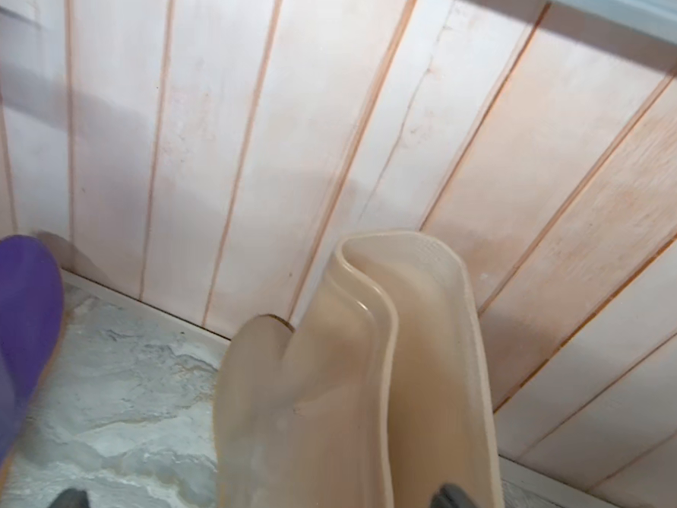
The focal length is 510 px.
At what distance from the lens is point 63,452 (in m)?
0.38

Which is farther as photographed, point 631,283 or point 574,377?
point 574,377

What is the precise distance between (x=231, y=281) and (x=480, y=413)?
1.025 ft

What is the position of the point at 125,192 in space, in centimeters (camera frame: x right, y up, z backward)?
(-19.2, 5.1, -43.0)

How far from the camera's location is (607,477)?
0.52m

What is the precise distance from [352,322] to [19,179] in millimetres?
396

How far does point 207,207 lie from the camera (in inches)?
16.56

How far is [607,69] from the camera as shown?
302 millimetres

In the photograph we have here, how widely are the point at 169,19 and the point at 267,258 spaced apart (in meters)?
0.20

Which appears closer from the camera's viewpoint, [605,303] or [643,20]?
[643,20]

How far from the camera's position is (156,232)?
45.1 cm

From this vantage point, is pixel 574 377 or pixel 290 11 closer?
pixel 290 11

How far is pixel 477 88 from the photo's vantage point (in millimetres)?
323

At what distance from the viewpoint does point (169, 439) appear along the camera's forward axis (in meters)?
0.42

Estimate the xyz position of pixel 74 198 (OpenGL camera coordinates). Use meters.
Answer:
(-0.252, 0.049, -0.448)

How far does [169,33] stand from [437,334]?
0.26 metres

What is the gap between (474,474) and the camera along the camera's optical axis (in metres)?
0.19
